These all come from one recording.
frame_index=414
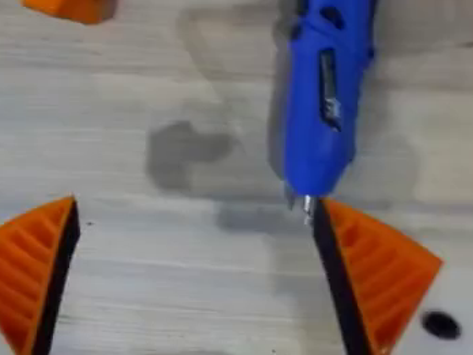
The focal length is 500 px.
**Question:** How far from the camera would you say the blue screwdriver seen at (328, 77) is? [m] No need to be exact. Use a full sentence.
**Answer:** The estimated depth of the blue screwdriver seen at (328, 77) from the camera is 0.32 meters.

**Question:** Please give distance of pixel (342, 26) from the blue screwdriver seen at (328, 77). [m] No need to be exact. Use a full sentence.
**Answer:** Between pixel (342, 26) and the blue screwdriver seen at (328, 77), the distance is 0.03 meters.

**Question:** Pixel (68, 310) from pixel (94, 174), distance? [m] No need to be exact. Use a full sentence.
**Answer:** The real-world distance between pixel (68, 310) and pixel (94, 174) is approximately 0.12 meters.

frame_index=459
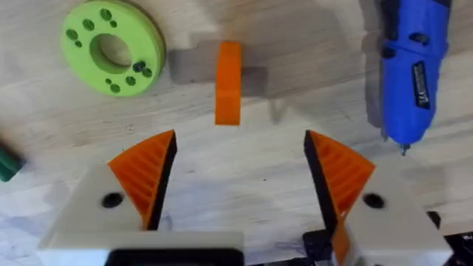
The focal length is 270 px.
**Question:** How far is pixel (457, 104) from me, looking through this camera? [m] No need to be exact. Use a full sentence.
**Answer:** Seen from the camera, pixel (457, 104) lies at a depth of 0.30 meters.

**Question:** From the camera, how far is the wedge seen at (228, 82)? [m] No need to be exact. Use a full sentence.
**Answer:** The depth of the wedge seen at (228, 82) is 0.21 meters.

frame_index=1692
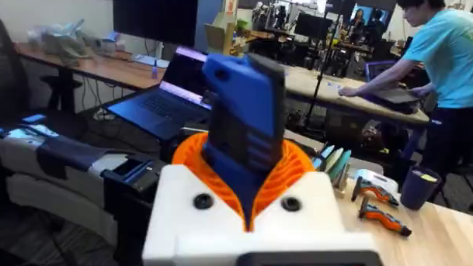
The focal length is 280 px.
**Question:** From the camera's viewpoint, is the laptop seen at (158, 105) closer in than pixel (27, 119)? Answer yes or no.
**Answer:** no

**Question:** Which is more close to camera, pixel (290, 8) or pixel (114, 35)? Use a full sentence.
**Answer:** When pixel (290, 8) and pixel (114, 35) are compared by distance to the camera, the closer is pixel (114, 35).

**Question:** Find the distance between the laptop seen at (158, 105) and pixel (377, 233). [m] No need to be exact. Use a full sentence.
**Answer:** The distance separating the laptop seen at (158, 105) and pixel (377, 233) is roughly 0.80 meters.

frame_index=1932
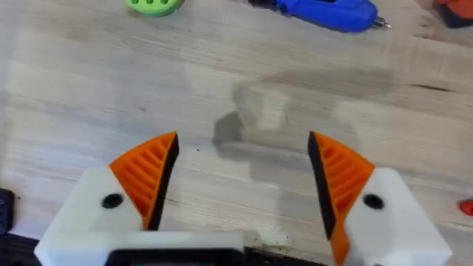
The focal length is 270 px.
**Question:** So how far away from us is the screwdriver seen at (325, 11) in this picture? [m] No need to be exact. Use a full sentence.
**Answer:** The screwdriver seen at (325, 11) has a depth from the camera of 0.31 meters.

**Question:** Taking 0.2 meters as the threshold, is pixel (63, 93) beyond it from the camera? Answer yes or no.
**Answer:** yes

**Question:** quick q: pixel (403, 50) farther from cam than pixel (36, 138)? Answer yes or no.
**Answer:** no

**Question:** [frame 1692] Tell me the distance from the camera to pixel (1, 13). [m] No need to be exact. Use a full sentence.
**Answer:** Pixel (1, 13) sits 1.63 meters from the camera.

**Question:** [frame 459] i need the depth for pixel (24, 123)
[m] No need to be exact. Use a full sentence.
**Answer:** The camera's distance to pixel (24, 123) comes out to 0.31 meters.

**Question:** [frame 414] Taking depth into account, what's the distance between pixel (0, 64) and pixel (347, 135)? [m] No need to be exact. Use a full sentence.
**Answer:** The segment joining pixel (0, 64) and pixel (347, 135) has a length of 0.25 meters.

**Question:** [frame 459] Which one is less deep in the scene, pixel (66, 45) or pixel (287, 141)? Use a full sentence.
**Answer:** Of pixel (66, 45) and pixel (287, 141), the lower depth value goes to pixel (66, 45).

